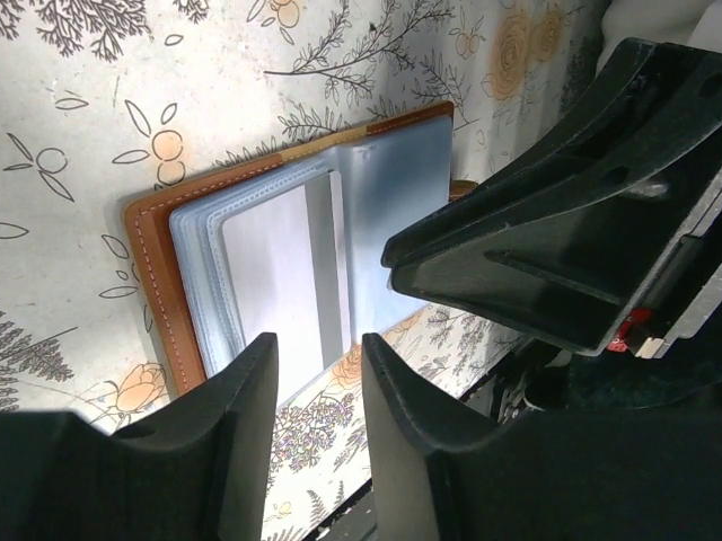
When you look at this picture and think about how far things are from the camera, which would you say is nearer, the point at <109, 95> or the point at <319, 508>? the point at <109, 95>
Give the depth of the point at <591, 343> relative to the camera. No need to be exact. 18 centimeters
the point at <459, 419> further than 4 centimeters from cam yes
